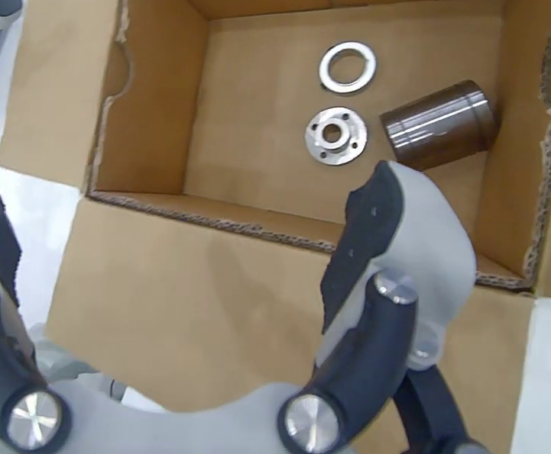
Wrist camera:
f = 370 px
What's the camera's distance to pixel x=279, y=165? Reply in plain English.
Pixel x=279, y=165 appears at a camera distance of 39.8 cm.
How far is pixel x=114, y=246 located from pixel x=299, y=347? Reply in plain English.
Measured in 3D, the distance from pixel x=114, y=246 to pixel x=299, y=347 is 15.4 cm.
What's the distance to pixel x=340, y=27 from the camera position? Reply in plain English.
Relative to the camera, pixel x=340, y=27 sits at a depth of 36.8 cm.
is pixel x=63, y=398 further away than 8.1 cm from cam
Nope
